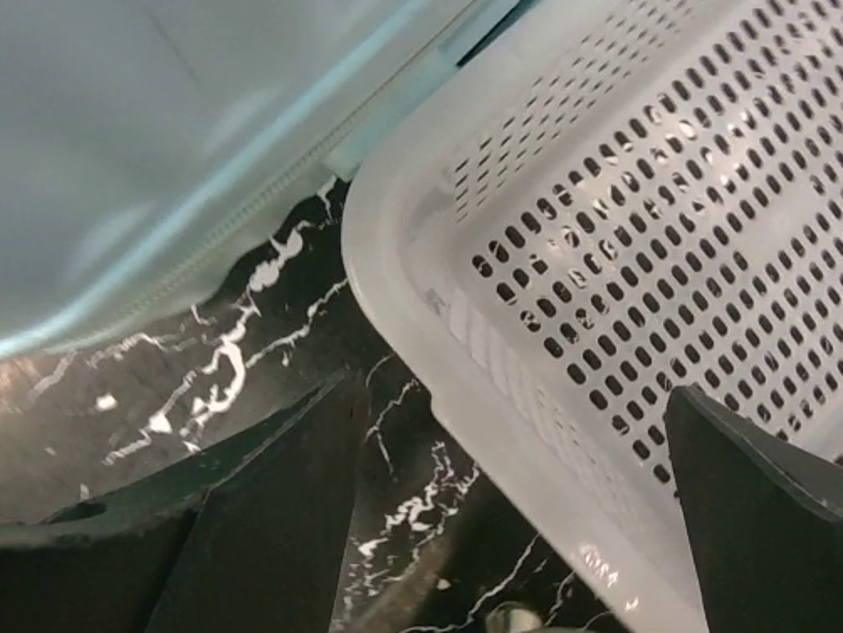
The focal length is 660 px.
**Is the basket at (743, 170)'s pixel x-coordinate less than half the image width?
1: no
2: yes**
1

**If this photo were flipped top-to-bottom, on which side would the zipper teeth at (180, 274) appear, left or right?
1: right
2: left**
2

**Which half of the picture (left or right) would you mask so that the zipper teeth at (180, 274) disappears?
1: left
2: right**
1

